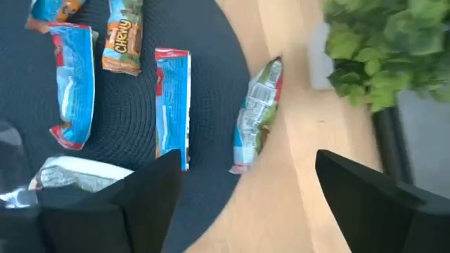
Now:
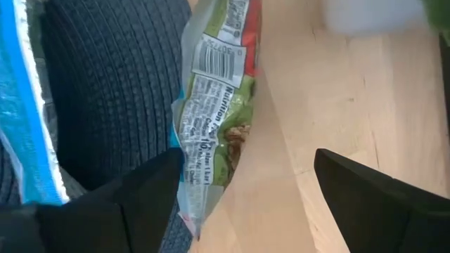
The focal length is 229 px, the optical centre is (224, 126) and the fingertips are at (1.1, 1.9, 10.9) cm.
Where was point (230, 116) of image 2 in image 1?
[264, 119]
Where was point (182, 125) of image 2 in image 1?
[242, 120]
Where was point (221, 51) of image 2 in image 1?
[265, 90]
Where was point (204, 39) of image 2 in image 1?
[257, 84]
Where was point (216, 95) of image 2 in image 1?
[259, 109]
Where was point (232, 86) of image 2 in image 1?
[267, 105]
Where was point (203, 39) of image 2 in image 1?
[257, 84]
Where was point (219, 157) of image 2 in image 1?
[257, 138]
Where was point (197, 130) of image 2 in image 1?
[249, 123]
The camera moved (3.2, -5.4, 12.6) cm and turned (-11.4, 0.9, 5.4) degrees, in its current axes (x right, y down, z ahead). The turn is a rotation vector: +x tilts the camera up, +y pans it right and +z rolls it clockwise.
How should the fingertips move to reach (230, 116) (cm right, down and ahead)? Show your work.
In image 1: (264, 119)
Lens distortion: small
Without the rotation = (264, 119) rotated by (11.4, -0.9, -5.4) degrees = (258, 69)
Parallax in y = 69 - 116 = -47 px
Pixels from centre = 69 - 126 = -57 px
Depth = (focal length * move down - pixels from centre * move ahead) / parallax = (229 * (-5.4) - (-57) * 12.6) / (-47) = (-1236.6 - (-718.2)) / (-47) = -518.4 / (-47) = 11.0 cm
Right of the camera = (x - centre x) * depth / focal length = (230 - 224) * 11.0 / 229 = 0.3 cm
Down from the camera = (y - centre y) * depth / focal length = (116 - 126) * 11.0 / 229 = -0.5 cm
From the fingertips = (right, down, depth) - fingertips = (0.3, -0.5, 11.0) - (1.1, 1.9, 10.9) = (-0.8, -2.4, 0.1) cm
Would the fingertips close on that exact spot? no
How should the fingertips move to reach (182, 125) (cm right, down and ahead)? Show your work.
In image 1: (242, 120)
Lens distortion: small
Without the rotation = (242, 120) rotated by (11.4, -0.9, -5.4) degrees = (236, 72)
Parallax in x = 236 - 182 = 54 px
Pixels from centre = 236 - 224 = 12 px
Depth = (focal length * move right - pixels from centre * move ahead) / parallax = (229 * 3.2 - 12 * 12.6) / 54 = (732.8 - 151.2) / 54 = 581.6 / 54 = 10.8 cm
Right of the camera = (x - centre x) * depth / focal length = (182 - 224) * 10.8 / 229 = -2.0 cm
Down from the camera = (y - centre y) * depth / focal length = (125 - 126) * 10.8 / 229 = 0.0 cm
From the fingertips = (right, down, depth) - fingertips = (-2.0, 0.0, 10.8) - (1.1, 1.9, 10.9) = (-3.1, -1.9, -0.1) cm
Would the fingertips close on that exact spot? no
